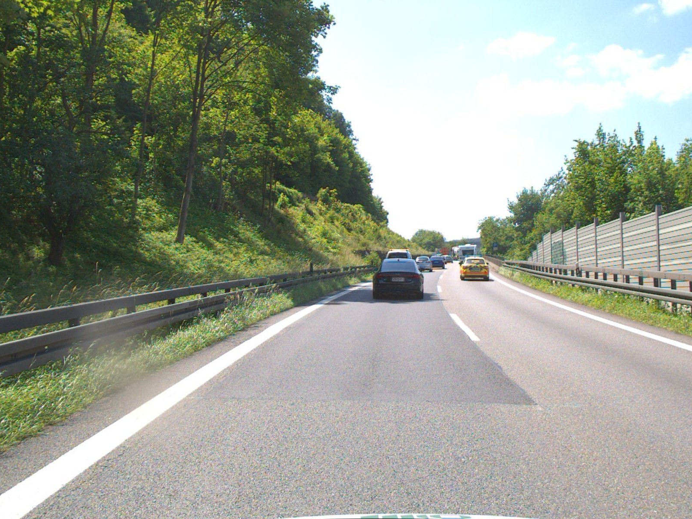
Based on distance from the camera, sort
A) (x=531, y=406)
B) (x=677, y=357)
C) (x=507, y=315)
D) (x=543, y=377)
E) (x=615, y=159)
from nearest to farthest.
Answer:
(x=531, y=406), (x=543, y=377), (x=677, y=357), (x=507, y=315), (x=615, y=159)

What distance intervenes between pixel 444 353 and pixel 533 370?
198 centimetres

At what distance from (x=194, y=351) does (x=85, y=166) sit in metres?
12.4

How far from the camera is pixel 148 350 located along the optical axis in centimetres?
961

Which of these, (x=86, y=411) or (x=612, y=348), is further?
(x=612, y=348)

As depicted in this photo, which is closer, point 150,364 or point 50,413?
point 50,413

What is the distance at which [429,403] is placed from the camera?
24.2 feet

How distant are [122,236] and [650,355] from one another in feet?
81.7

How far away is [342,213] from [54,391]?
6540 cm

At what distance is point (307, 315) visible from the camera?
60.2ft

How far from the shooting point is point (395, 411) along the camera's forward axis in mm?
7023

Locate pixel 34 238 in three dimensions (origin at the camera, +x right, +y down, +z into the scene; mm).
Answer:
(-11841, -759, 27182)

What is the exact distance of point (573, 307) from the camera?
73.4 feet

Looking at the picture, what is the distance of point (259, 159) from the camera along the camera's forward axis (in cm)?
5055

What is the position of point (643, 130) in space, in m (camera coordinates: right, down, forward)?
(15.05, -6.20, 34.61)

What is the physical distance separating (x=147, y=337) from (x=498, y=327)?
813cm

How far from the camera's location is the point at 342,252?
52409 millimetres

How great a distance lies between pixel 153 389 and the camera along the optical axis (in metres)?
7.96

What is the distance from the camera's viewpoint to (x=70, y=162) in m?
21.3

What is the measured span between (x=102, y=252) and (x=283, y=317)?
1342cm

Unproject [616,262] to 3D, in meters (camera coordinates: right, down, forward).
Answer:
(10.92, 0.11, 27.73)

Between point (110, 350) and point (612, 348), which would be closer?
point (110, 350)

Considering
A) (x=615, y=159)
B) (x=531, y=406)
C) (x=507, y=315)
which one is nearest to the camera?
(x=531, y=406)
